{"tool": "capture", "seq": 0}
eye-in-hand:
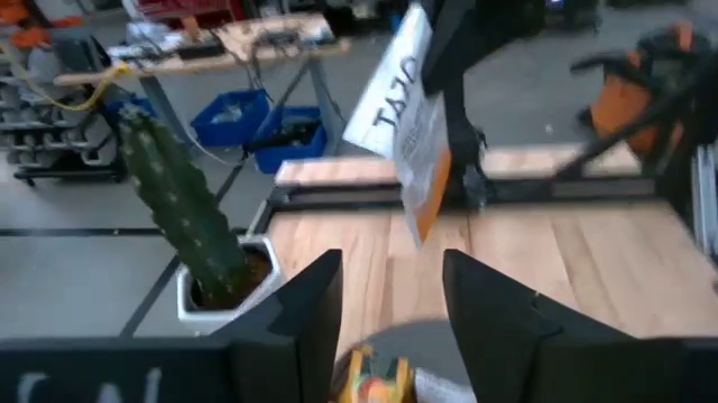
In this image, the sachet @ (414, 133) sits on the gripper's right.
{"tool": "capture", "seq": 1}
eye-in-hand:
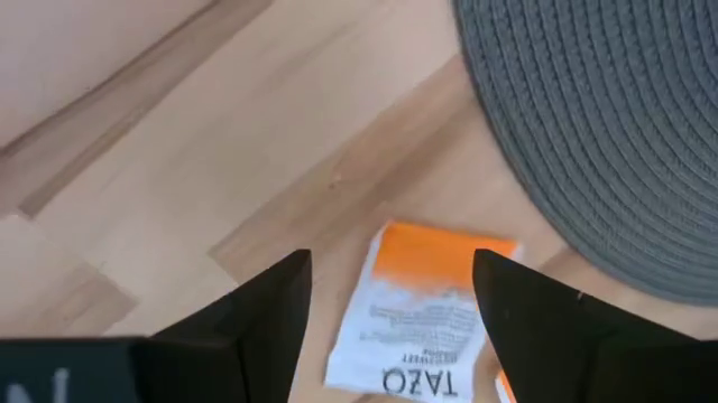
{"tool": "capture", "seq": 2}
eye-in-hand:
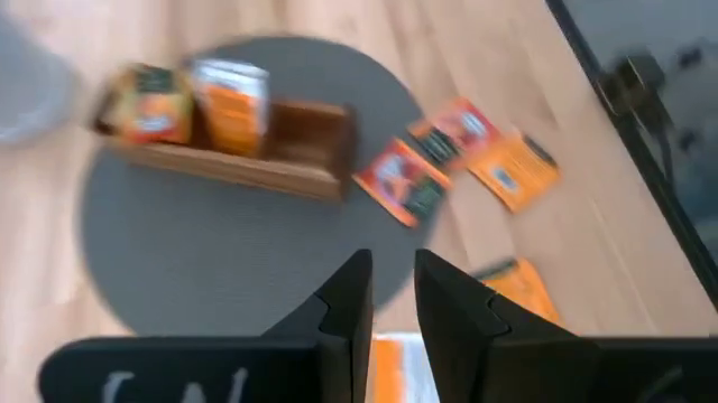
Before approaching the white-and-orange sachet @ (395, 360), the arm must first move 2 cm to the right and 17 cm down.
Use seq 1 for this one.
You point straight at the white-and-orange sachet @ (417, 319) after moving 1 cm to the right and 4 cm down.
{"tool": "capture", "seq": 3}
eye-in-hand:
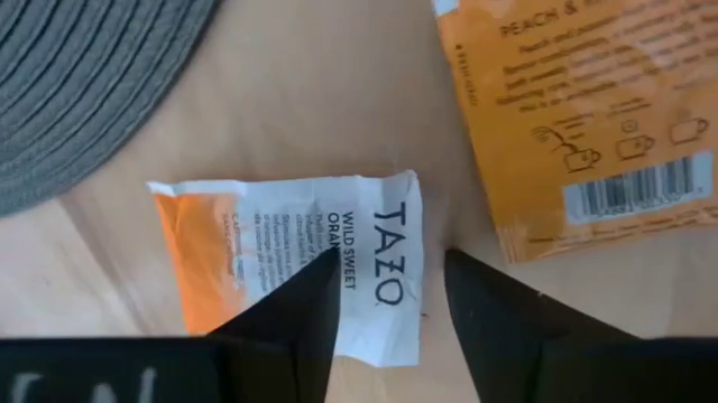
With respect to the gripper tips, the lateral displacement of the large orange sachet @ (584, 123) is 4 cm to the right.
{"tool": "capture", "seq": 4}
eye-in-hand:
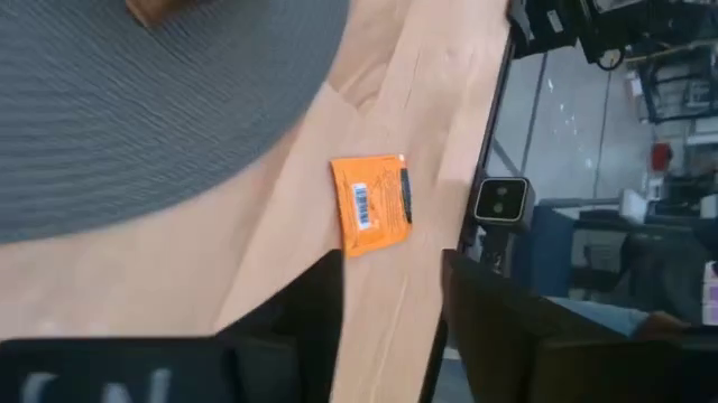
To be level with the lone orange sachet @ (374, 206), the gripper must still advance 14 cm.
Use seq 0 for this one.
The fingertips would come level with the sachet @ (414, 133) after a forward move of 5 cm.
